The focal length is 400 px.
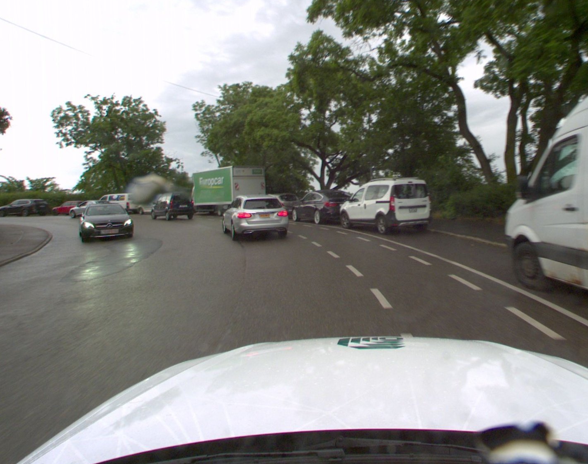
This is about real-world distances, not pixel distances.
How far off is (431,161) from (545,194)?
57.2ft

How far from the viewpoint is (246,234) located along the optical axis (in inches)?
495

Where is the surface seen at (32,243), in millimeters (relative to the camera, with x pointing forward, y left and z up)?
(18427, 10171, -292)

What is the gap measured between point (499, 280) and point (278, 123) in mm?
19180

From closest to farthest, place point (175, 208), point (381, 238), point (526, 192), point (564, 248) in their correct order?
point (564, 248), point (526, 192), point (381, 238), point (175, 208)

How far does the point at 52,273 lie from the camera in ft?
35.3

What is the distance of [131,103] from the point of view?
1993 inches

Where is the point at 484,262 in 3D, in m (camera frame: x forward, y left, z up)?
(7.52, -3.79, -0.61)

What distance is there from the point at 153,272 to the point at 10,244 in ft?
38.3

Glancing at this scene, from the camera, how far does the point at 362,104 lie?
74.2 ft

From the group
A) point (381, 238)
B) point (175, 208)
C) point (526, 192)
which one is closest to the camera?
point (526, 192)

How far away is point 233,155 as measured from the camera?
3308cm

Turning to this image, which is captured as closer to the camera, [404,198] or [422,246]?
[422,246]

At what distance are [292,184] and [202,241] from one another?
18.7 m

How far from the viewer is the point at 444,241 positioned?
34.7 feet

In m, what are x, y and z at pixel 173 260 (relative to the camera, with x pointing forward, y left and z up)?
(10.76, 2.84, -0.65)

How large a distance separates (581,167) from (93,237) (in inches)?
687

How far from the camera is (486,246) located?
9525 mm

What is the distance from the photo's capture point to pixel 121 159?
4562 cm

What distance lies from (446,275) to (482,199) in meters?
7.56

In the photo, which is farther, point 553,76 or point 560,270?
point 553,76

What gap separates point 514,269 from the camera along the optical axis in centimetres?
563

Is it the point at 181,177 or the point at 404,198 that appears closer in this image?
the point at 404,198
